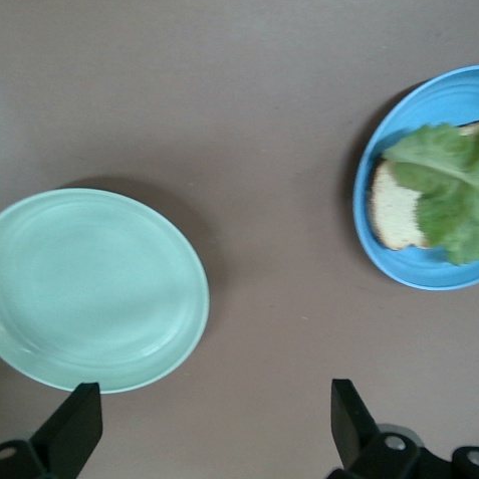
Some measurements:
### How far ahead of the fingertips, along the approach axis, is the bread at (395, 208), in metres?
0.187

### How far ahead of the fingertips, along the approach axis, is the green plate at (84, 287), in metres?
0.188

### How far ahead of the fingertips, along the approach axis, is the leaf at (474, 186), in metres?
0.164

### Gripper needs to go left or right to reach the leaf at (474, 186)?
right

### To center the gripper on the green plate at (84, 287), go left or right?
left

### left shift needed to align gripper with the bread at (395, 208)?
no

